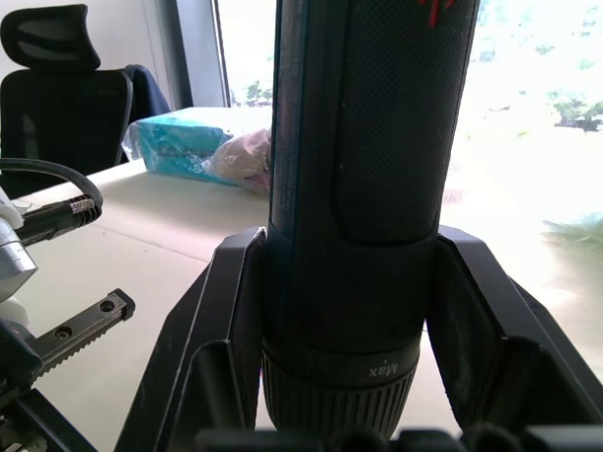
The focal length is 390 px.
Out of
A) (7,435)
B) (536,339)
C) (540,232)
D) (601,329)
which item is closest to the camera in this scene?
(536,339)

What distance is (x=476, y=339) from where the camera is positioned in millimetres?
64

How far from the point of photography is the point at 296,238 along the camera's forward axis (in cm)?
7.3

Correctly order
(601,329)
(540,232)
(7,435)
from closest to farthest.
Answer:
1. (7,435)
2. (601,329)
3. (540,232)

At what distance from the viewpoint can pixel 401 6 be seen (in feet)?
0.191

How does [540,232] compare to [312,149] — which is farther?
[540,232]

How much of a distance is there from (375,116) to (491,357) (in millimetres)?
43

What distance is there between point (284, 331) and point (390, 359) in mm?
23

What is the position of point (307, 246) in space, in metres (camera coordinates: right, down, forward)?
(0.001, 0.004, 0.072)

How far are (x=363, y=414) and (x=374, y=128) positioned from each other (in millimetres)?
62

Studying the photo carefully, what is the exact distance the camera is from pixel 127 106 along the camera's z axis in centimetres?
109.9

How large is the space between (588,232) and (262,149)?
35.2 centimetres

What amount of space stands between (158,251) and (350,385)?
1.182 ft

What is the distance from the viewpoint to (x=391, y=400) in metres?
0.087

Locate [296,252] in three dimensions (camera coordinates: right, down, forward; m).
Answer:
(-0.001, 0.005, 0.074)

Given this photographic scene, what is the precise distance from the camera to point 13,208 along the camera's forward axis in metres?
0.137

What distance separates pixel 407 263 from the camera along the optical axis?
0.241 ft

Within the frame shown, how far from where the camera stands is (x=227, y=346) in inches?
2.35

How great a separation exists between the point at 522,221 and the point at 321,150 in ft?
1.325

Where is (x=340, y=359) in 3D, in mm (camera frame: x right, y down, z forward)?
(8, 27, 78)

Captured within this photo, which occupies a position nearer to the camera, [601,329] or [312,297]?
[312,297]

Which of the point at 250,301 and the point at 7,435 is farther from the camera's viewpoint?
the point at 7,435

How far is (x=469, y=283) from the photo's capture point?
68 mm
